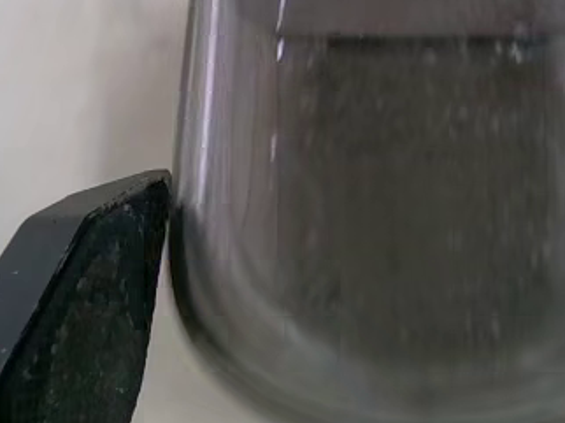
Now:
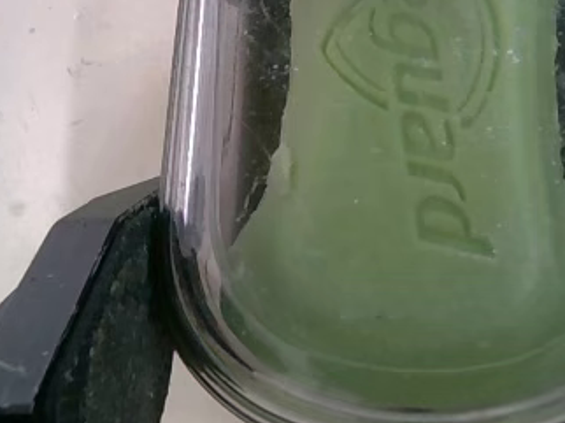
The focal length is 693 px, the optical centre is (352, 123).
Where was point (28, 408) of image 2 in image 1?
on the gripper
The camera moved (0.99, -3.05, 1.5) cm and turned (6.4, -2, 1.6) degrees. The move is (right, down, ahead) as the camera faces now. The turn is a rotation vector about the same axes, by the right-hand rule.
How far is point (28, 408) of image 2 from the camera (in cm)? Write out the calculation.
Match in image 1: it moves with the camera, so can't triangulate
Depth ≈ 5.5 cm
